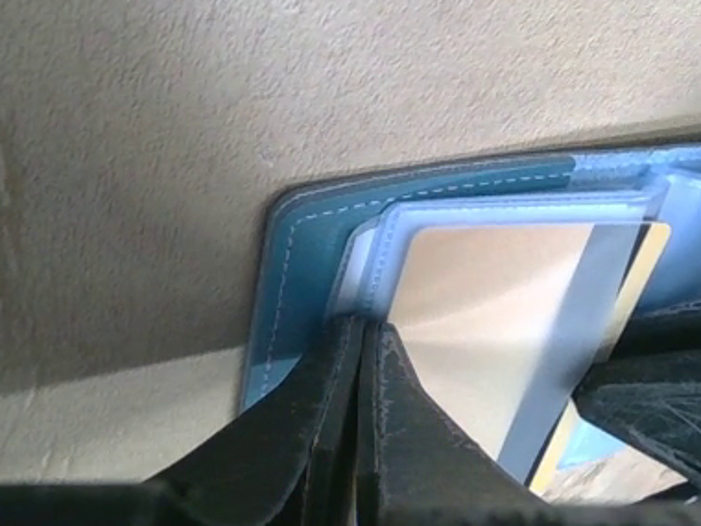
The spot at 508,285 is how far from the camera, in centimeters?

I'd say 15.5 cm.

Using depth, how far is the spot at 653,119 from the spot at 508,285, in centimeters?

Just about 4.4 cm.

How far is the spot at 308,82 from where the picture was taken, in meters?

0.110 m from the camera.

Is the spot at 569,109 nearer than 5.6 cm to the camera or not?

No

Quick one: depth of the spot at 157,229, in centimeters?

11.7 cm or so.

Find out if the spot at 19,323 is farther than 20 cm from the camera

No

